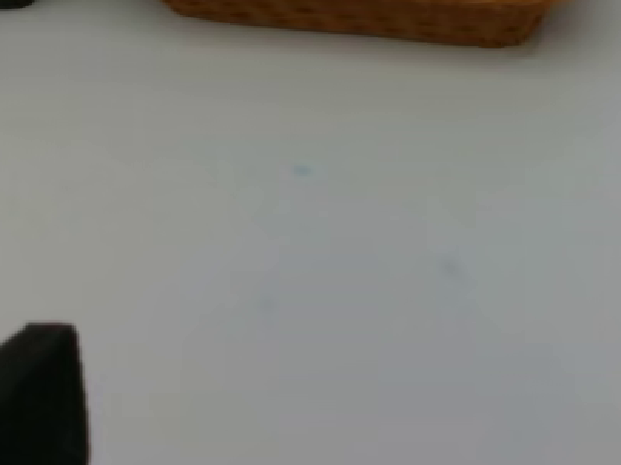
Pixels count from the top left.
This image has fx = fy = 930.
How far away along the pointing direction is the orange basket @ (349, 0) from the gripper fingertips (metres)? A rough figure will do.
0.43
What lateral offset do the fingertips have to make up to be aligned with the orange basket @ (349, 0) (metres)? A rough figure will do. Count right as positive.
-0.02
